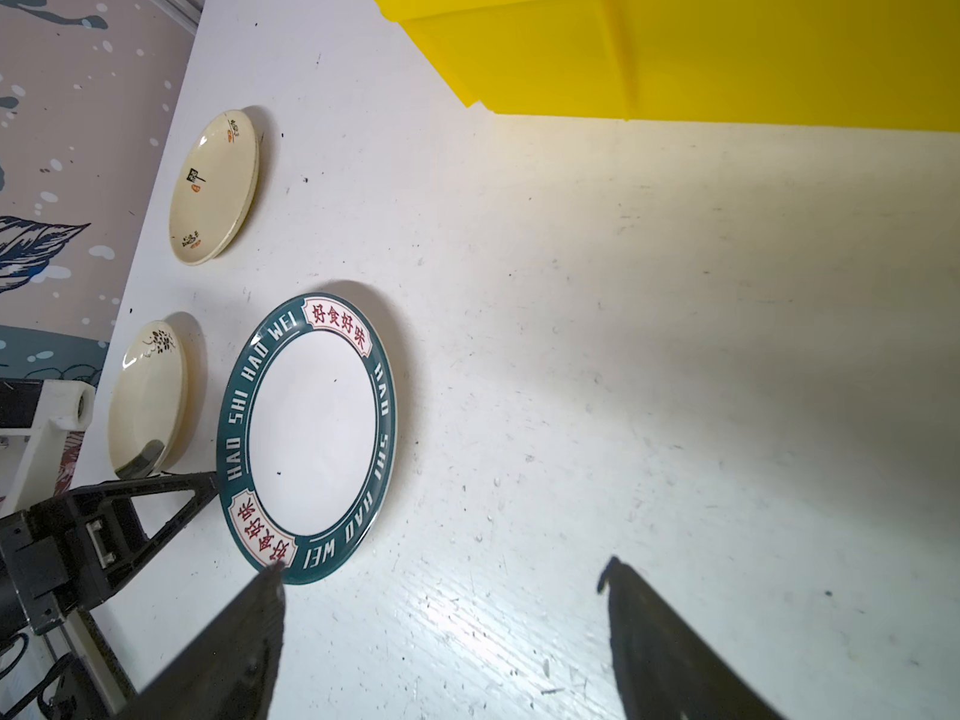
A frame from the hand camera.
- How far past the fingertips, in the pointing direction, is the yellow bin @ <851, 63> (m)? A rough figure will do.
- approx. 0.10 m
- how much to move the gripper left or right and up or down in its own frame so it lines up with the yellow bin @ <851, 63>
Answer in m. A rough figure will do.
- 0.13 m to the right and 0.11 m up
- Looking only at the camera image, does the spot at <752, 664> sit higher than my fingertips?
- no
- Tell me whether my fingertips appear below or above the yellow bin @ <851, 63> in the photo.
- below
